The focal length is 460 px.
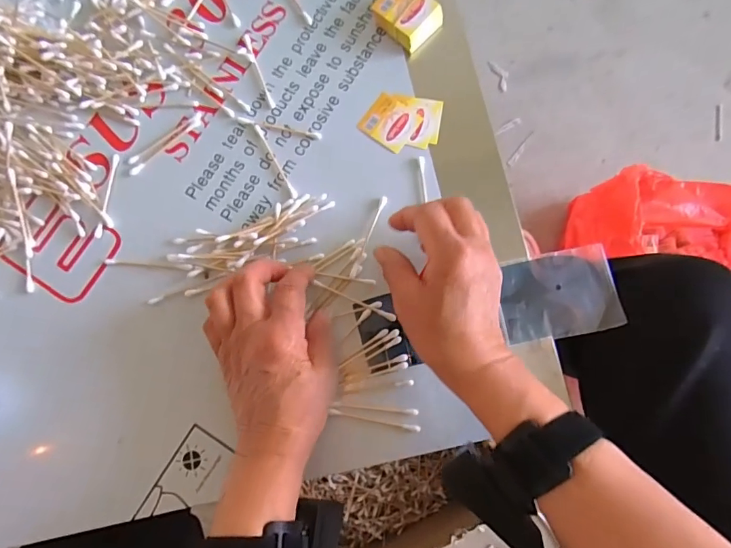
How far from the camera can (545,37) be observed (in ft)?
2.945

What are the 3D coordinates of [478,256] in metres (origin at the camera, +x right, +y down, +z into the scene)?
(0.072, -0.011, 0.289)

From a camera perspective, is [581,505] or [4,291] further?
[4,291]

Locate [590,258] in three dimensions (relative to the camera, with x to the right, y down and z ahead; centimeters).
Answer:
(18.0, -1.2, 36.1)

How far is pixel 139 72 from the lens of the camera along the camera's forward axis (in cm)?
39.9

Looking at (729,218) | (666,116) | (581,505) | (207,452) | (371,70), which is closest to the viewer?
(581,505)

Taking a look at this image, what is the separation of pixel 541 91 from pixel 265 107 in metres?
0.685

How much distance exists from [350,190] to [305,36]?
150mm

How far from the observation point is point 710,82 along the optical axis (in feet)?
2.819

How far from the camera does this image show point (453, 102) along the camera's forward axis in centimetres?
38.9

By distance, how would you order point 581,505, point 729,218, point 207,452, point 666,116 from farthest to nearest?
point 666,116, point 729,218, point 207,452, point 581,505

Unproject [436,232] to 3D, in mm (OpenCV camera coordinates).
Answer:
(46, -26, 292)

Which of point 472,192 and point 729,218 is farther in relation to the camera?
point 729,218

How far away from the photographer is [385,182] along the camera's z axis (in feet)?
1.249

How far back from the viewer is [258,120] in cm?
39.5

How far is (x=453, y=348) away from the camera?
279 mm

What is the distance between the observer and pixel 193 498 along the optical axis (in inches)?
13.82

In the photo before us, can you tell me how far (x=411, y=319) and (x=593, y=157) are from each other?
728 millimetres

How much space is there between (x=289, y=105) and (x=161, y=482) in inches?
12.68

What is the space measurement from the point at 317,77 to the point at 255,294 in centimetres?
20.6

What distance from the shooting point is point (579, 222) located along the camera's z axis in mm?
703

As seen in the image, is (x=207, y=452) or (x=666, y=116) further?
(x=666, y=116)

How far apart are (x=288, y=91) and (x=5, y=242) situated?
0.872ft
